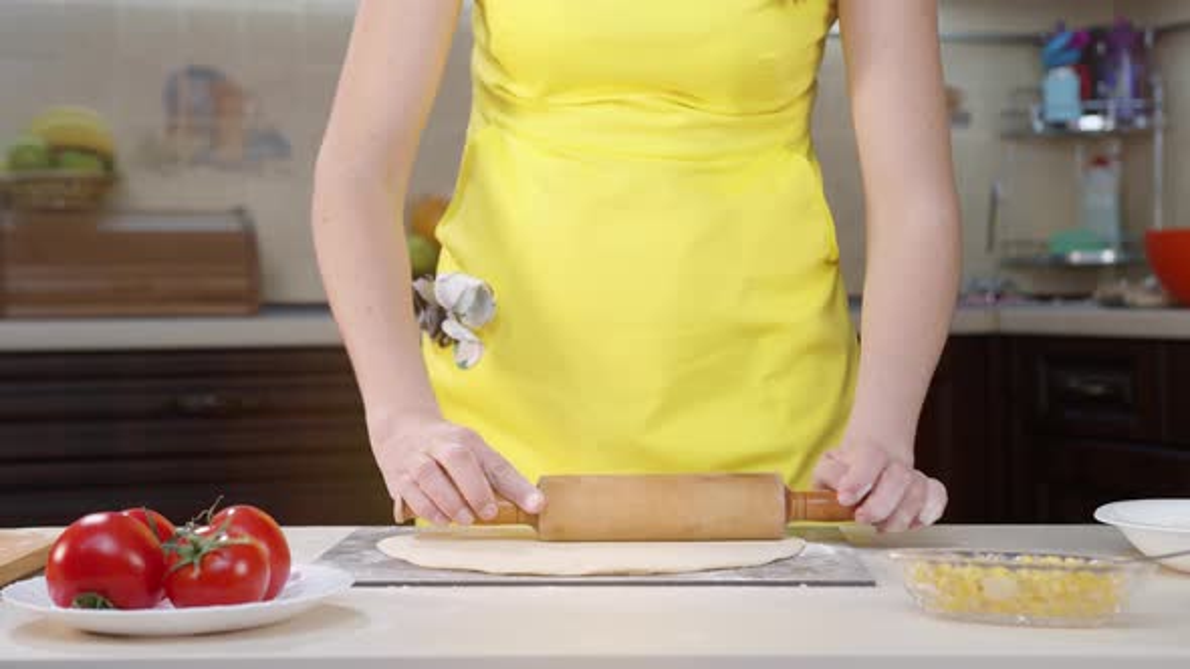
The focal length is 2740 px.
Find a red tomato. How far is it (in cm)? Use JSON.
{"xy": [105, 565], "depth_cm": 194.5}
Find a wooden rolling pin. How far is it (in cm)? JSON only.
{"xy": [668, 506], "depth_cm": 228.6}
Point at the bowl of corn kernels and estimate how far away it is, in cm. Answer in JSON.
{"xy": [1019, 587], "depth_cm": 195.0}
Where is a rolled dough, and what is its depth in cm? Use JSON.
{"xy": [575, 555], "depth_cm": 221.2}
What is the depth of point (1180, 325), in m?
4.080
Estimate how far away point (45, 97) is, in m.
4.784
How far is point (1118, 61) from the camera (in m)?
4.942
